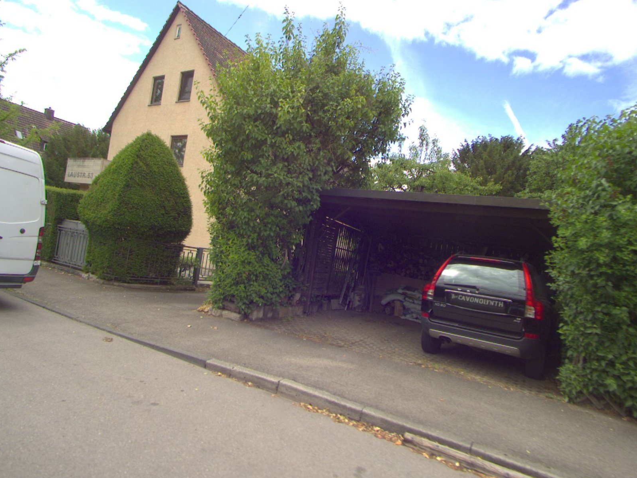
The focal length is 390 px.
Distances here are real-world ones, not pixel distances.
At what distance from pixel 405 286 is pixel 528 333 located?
18.7ft

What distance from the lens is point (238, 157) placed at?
279 inches

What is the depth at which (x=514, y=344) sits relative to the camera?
546 cm

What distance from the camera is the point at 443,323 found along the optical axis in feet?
19.4

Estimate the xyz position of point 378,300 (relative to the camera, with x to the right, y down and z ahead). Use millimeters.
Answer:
(1692, 1694, 11194)

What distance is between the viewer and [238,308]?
727cm

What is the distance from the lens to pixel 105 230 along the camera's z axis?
9347 millimetres

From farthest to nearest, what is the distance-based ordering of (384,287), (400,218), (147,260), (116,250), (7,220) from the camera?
(384,287)
(147,260)
(116,250)
(400,218)
(7,220)

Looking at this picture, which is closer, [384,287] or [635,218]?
[635,218]

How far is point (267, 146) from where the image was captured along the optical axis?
6759 millimetres

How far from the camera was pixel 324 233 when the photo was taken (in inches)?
363

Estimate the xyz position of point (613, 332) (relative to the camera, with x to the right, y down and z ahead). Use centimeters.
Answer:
(332, 101, 446)

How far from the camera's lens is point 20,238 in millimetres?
6336

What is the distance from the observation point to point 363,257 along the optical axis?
1135cm

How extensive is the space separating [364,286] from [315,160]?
4.92m

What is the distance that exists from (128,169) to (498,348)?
860 centimetres

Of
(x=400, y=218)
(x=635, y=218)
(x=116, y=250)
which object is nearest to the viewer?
(x=635, y=218)

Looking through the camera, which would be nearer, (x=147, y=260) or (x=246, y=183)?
(x=246, y=183)

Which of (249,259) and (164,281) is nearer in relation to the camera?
(249,259)

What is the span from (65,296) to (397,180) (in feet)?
28.6

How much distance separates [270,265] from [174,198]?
417 cm

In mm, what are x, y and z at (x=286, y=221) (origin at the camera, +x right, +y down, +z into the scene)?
(-604, -316, 7311)

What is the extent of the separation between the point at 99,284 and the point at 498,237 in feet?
30.9
